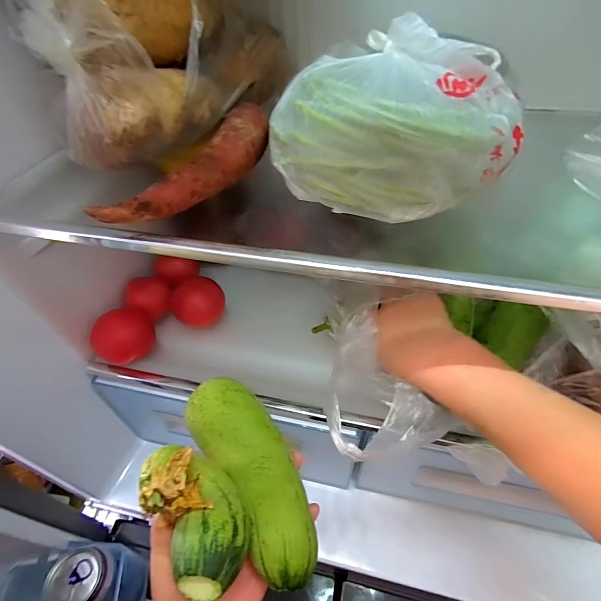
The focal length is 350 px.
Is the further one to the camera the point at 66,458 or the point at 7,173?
the point at 66,458

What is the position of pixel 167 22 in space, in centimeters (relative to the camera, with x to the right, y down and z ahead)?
(-10.8, -22.5, 28.2)

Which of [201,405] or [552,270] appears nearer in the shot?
[201,405]

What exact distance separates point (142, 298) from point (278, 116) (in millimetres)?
302

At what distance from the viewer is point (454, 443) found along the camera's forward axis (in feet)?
1.231

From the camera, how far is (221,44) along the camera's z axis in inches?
13.36

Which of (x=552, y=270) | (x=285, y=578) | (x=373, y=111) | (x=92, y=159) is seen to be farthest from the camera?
(x=552, y=270)

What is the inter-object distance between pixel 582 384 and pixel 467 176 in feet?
0.892

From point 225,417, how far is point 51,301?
0.751 ft

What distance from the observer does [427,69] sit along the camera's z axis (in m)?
0.263

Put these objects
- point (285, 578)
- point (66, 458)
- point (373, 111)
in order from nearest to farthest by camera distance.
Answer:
point (373, 111), point (285, 578), point (66, 458)

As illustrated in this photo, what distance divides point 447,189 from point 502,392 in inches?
6.00

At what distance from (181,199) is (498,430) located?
0.950ft

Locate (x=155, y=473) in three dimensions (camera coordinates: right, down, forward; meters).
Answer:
(-0.098, 0.117, 0.236)

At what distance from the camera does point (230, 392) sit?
1.058ft

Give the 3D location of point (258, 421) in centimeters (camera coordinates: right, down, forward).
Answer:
(-3.7, 10.8, 30.9)

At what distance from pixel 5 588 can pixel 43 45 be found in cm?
51.5

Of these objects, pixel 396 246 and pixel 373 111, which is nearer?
pixel 373 111

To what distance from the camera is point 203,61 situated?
0.331m

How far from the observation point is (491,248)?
441 mm

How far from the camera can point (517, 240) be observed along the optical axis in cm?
42.3

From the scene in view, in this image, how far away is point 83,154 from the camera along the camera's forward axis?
288mm

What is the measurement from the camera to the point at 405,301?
0.351 metres
